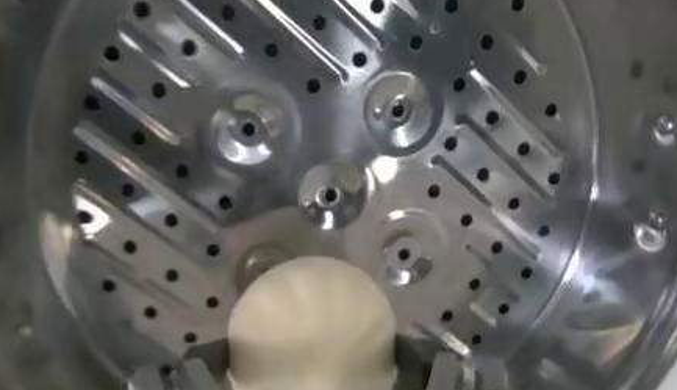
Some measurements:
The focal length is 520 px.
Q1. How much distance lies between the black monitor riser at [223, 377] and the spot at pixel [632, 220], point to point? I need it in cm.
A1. not visible

Q2. Let me know the depth of the spot at pixel [360, 226]. I need it in cm.
A2. 25.2 centimetres

Q3. Between the spot at pixel [188, 66] and the spot at pixel [341, 138], what's the distance? I need it in cm.
A3. 7.5 centimetres

